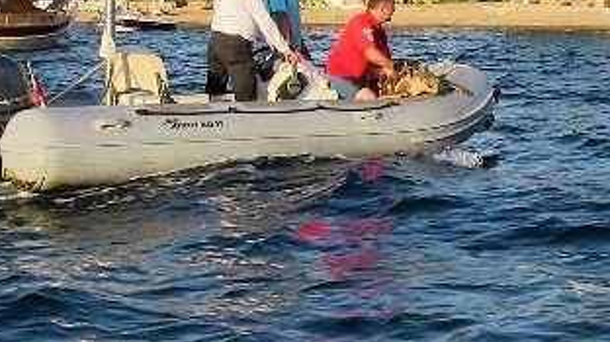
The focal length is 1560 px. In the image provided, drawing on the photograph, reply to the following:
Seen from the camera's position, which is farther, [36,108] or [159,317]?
[36,108]

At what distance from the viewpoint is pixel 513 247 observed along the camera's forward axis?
39.0 feet

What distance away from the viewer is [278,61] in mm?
16228

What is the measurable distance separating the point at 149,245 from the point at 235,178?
7.97 ft

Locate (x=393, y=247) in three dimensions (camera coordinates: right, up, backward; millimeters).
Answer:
(669, -574, -11748)

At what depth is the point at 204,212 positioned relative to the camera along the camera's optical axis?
42.8ft

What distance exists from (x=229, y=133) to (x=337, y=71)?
2.29 meters

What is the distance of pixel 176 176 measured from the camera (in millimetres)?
14407

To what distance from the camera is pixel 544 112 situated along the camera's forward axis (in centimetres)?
2539

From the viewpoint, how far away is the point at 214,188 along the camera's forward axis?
13.9m

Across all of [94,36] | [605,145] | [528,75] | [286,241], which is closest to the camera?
[286,241]

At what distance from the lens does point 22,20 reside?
51.9 m

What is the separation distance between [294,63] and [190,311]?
587cm

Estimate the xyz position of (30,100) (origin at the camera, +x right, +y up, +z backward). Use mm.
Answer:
(-2570, 659, -14830)

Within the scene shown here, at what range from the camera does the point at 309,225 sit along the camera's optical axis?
1243 cm

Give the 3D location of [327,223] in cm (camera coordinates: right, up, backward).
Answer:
(18, -42, -1257)

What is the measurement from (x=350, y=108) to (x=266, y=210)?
250 centimetres

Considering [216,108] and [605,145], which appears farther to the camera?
[605,145]

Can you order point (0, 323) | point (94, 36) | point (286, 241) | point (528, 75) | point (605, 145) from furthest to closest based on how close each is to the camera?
point (94, 36), point (528, 75), point (605, 145), point (286, 241), point (0, 323)

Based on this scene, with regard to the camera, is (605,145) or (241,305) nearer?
(241,305)

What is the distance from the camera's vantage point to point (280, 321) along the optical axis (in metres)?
9.40

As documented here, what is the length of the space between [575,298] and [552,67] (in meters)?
32.4

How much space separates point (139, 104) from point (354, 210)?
258 centimetres
